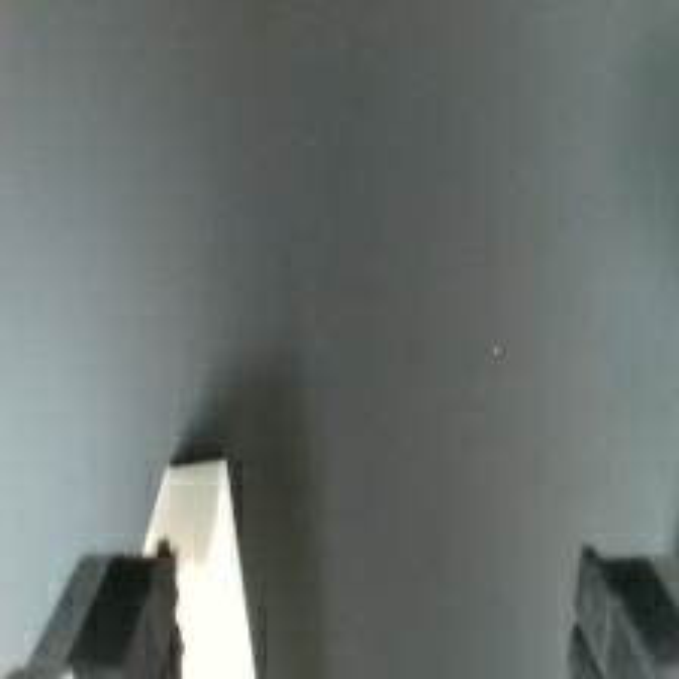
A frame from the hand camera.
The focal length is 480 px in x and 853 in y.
| the surface at <37, 462> vs the surface at <89, 183> farther | the surface at <37, 462> |
| estimated depth of the surface at <438, 647> | 18.8 centimeters |
| the surface at <613, 168> z distance from camera | 14.0 centimeters |
| the surface at <513, 583> to the surface at <438, 647> straight line | 3.2 centimeters |
| depth reading for the surface at <65, 134> | 13.6 centimeters |
| the surface at <519, 492> range from camera | 16.9 centimeters |
| depth reading for the surface at <513, 583> | 18.0 centimeters |
